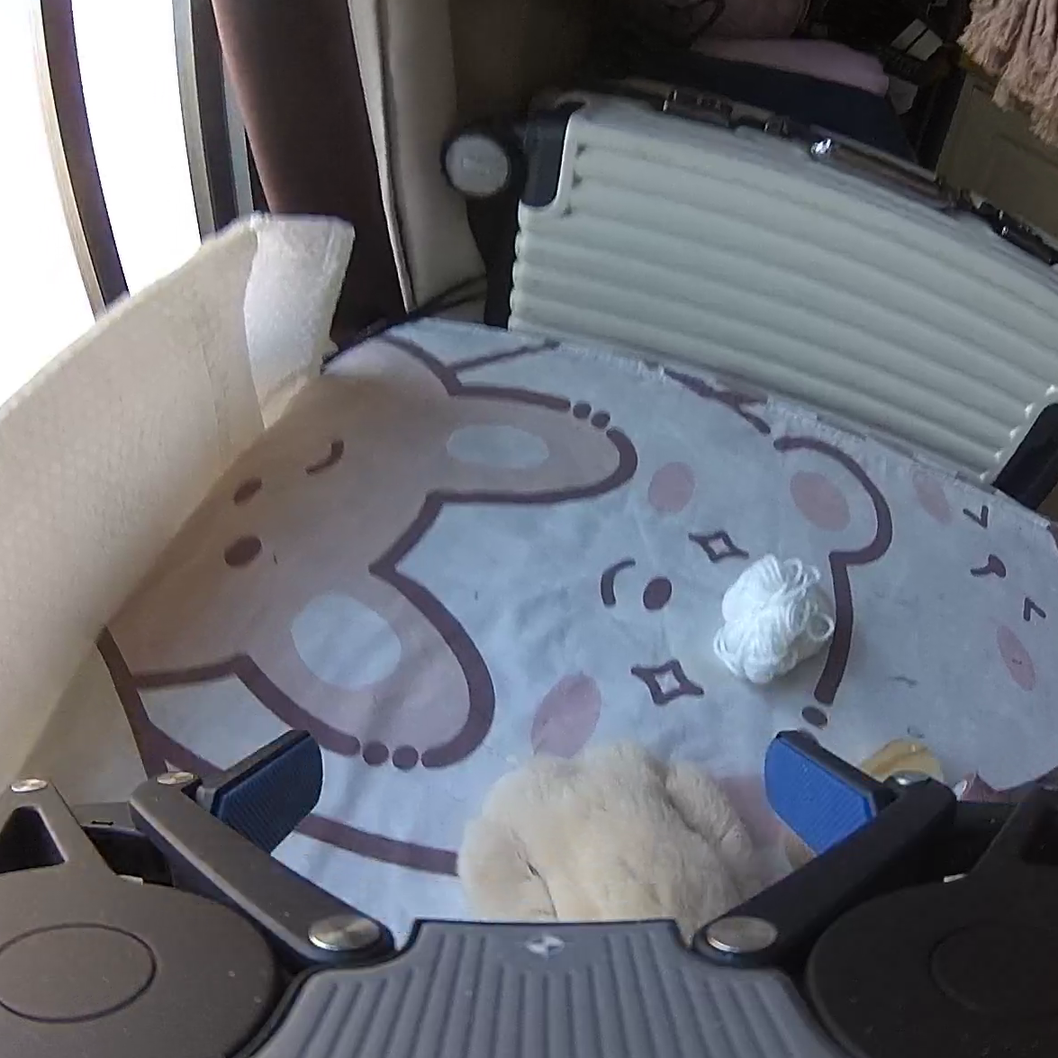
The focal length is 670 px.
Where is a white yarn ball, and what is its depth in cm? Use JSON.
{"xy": [777, 608], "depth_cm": 31.2}
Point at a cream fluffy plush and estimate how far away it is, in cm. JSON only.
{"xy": [612, 831], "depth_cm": 21.9}
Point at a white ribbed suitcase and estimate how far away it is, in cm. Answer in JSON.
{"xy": [807, 266], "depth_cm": 39.3}
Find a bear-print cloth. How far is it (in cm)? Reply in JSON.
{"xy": [477, 555], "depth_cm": 37.4}
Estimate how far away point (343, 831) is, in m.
0.275
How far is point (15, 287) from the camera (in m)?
0.292
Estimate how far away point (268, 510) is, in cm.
38.8
